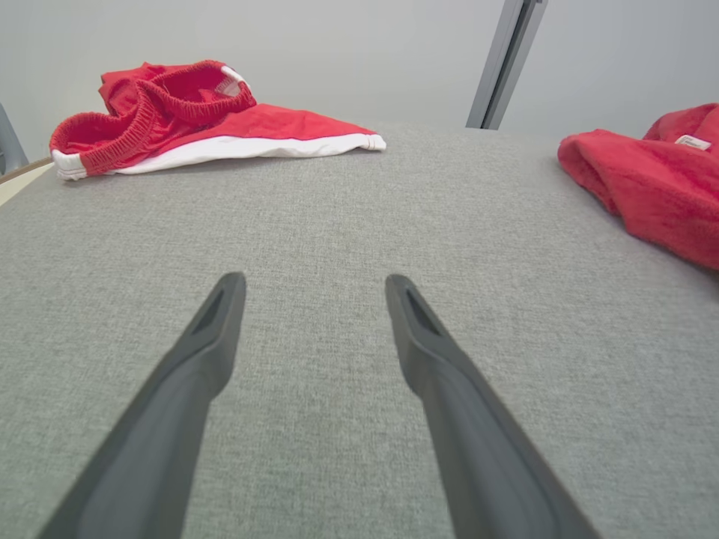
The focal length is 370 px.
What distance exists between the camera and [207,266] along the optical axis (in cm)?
21.0

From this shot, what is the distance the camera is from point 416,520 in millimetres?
139

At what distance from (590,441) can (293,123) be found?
29.6 centimetres

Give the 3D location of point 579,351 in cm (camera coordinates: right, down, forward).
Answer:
(11.0, 4.1, 19.5)

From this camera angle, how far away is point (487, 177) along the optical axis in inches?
12.55

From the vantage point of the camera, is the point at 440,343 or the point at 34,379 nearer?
the point at 440,343

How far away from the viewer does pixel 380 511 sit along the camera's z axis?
0.139 m

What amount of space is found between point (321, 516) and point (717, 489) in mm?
164

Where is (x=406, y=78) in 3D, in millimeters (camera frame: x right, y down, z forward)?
(85, -348, 671)

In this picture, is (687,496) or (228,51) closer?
(687,496)

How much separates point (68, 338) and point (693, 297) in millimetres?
348

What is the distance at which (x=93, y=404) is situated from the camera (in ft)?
0.491

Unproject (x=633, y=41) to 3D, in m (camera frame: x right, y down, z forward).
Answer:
(0.459, -0.382, 0.625)

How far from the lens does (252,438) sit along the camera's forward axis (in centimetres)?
14.9

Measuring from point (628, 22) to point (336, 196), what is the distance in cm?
66.6

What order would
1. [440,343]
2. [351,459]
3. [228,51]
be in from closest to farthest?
[440,343] < [351,459] < [228,51]

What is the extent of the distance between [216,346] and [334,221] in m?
0.178

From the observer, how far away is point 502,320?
0.666 ft

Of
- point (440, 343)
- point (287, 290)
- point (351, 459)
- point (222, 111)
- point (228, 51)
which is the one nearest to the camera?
point (440, 343)

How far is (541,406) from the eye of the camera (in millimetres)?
173

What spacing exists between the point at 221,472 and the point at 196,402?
89 millimetres

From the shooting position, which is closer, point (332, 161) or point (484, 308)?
point (484, 308)

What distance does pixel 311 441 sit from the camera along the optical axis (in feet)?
0.496
